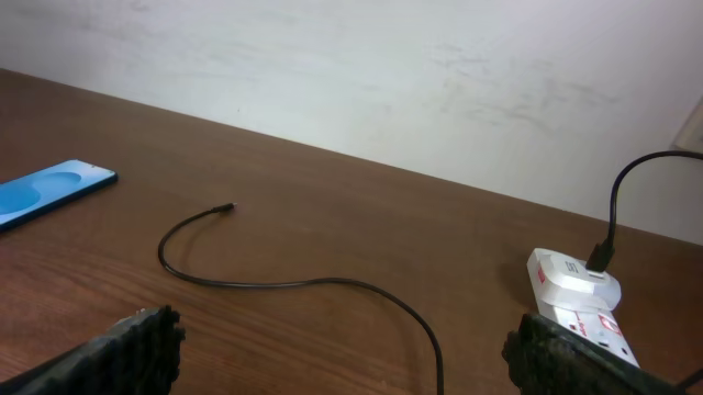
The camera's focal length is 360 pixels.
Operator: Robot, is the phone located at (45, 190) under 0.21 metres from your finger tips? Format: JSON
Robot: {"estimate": false}
